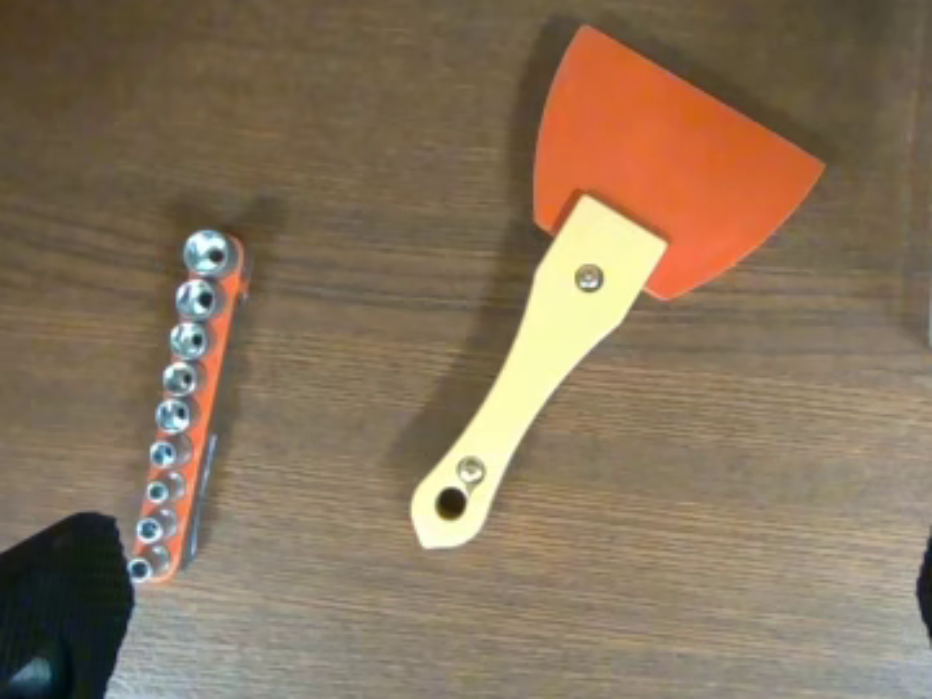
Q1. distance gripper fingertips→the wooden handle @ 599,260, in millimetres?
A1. about 194 mm

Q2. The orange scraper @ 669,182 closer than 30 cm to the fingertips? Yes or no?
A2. yes

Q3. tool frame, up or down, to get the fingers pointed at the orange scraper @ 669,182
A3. down

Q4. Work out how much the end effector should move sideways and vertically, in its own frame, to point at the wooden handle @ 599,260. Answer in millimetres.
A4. 24 mm to the right, 54 mm down

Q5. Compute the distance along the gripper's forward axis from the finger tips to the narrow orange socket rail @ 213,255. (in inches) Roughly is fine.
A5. about 7 in

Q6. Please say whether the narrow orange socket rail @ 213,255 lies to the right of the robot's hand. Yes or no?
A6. no

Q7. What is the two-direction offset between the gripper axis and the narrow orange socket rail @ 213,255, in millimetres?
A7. 108 mm to the left, 54 mm down

